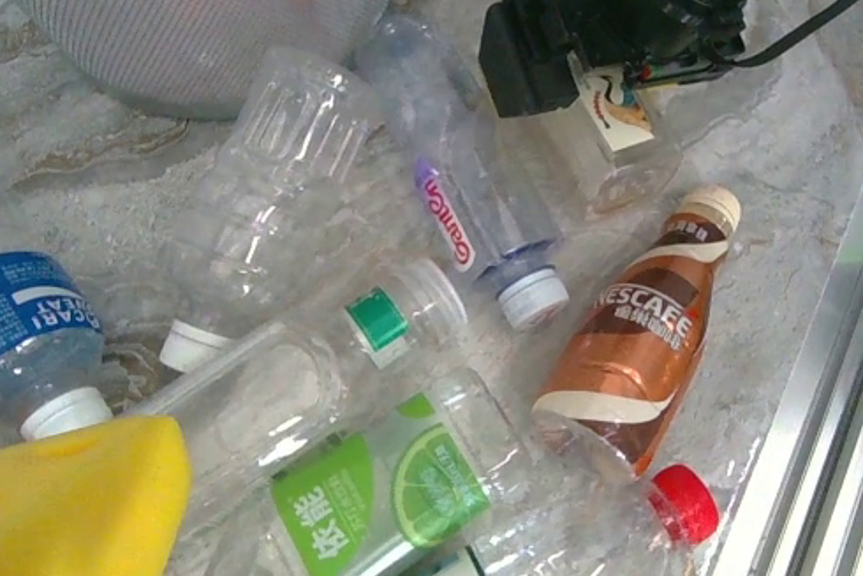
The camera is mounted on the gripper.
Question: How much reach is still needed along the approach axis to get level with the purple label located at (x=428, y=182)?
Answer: Approximately 25.2 cm.

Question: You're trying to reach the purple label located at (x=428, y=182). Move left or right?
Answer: Left.

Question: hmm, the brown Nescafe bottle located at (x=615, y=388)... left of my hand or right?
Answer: Right.

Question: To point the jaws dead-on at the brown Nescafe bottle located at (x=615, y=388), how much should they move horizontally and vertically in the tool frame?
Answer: Right by 3.7 cm, then down by 12.9 cm.

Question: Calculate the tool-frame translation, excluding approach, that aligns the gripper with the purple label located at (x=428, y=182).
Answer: Left by 5.1 cm, then down by 7.4 cm.

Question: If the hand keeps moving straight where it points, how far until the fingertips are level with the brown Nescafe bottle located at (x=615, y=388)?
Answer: Approximately 16.2 cm.

